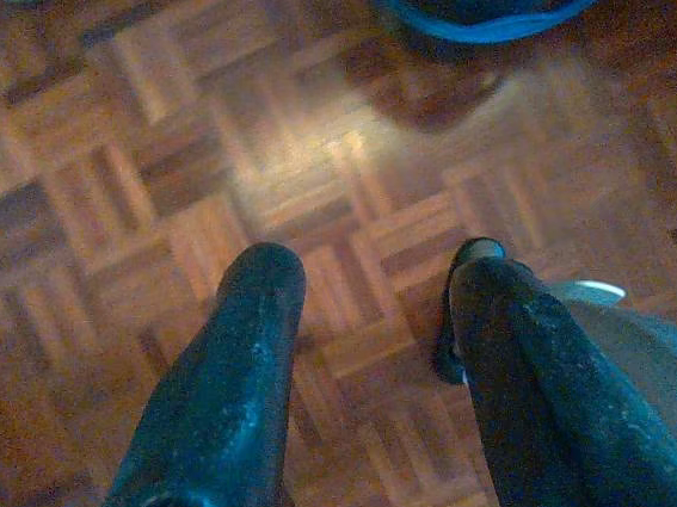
How far are the surface at <517, 368> and the surface at <325, 393> from each other, in centimetres? 61.3 centimetres
nearer the camera? the surface at <398, 443> or the surface at <517, 368> the surface at <517, 368>
Which is the far one, the surface at <388, 378> or the surface at <546, 362>? the surface at <388, 378>
Guess how far the surface at <325, 393> is from the lens. I need it in centimetres. 65.5 centimetres
